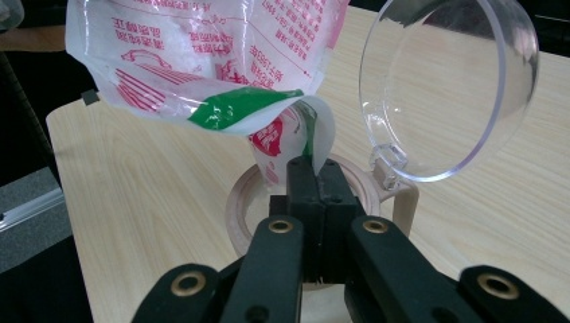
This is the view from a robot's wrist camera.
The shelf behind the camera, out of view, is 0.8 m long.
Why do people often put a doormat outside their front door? So that people can wipe dirt off their shoes before going inside.
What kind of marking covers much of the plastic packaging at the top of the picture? It has pinkish-red printed writing on it.
Depth to the lid at pixel x=445, y=88, please. Reply in plain English. The camera is 5.6 in from the lid at pixel x=445, y=88.
State how much farther from the camera point x=110, y=242 is than point x=358, y=252. Reply in plain English. 7.5 in behind.
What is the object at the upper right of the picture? It is a clear, round plastic lid standing open.
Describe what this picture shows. A black gripper holds a white plastic bag with pink printing over a round container with an open clear lid on a light wooden table.
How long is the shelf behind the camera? 0.8 m
